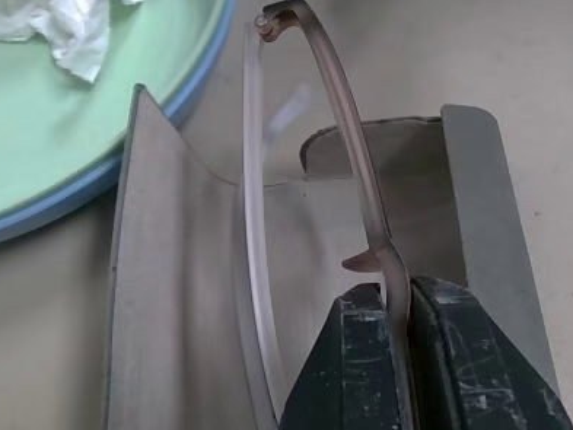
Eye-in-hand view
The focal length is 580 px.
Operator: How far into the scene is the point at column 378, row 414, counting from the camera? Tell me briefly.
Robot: Around 65 mm.
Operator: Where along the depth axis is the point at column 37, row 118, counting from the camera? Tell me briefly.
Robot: 196 mm or so.
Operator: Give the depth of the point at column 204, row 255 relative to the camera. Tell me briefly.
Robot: Somewhere near 160 mm.
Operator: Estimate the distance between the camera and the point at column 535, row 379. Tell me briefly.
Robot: 68 mm or so.
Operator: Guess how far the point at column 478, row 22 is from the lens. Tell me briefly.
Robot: About 196 mm from the camera.
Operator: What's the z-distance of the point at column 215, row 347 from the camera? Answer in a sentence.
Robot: The camera is 150 mm from the point at column 215, row 347.
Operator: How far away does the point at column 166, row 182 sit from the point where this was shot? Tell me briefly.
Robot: It's roughly 149 mm from the lens.
